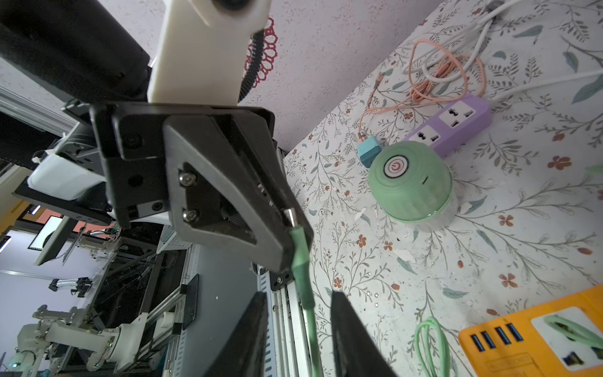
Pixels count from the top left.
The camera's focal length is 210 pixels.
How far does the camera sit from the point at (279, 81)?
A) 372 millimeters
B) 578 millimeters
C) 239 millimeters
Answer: B
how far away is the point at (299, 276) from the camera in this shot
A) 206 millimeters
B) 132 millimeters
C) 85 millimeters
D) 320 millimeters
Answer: C
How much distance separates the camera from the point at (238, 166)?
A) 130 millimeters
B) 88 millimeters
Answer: B
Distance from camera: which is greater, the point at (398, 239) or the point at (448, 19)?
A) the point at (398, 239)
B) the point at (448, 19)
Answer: B
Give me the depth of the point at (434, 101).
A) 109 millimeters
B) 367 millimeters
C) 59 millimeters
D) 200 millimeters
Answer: B
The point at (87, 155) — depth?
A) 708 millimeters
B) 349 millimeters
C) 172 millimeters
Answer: C
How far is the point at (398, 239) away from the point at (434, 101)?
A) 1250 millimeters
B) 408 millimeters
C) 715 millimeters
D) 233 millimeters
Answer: D
